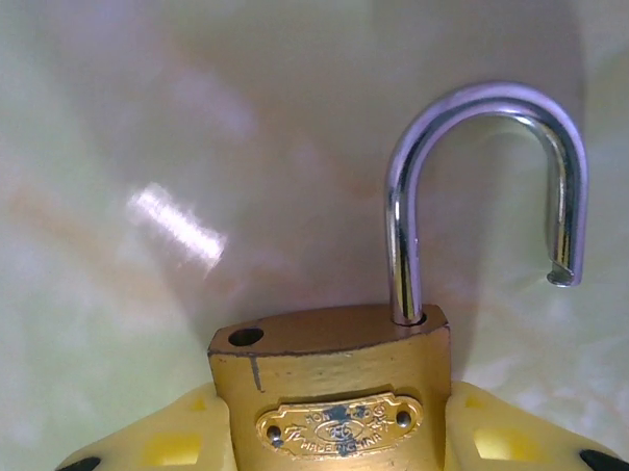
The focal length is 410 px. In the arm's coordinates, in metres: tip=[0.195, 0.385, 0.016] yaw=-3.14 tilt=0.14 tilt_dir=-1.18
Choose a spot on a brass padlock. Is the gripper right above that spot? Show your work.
Brass padlock: at (338, 384)
Where the gripper would land: (338, 408)
Gap right in the image ≈ 0.000 m
Gap up in the image ≈ 0.016 m
Image right, in the arm's axes = (cos(yaw), sin(yaw)) = (cos(-3.14), sin(-3.14)) = (-1.000, -0.002)
Image up, in the arm's axes = (-sin(yaw), cos(yaw)) = (0.002, -1.000)
Move = gap right × image right + gap up × image up = 0.000 × (-1.000, -0.002) + 0.016 × (0.002, -1.000) = (0.000, -0.016) m
New position = tip + move = (0.195, 0.385) + (0.000, -0.016) = (0.195, 0.369) m
Distance to move = √(0.000² + (-0.016)²) = 0.016 m
Lined up (within 0.02 m)? 0.016 < 0.02, so yes
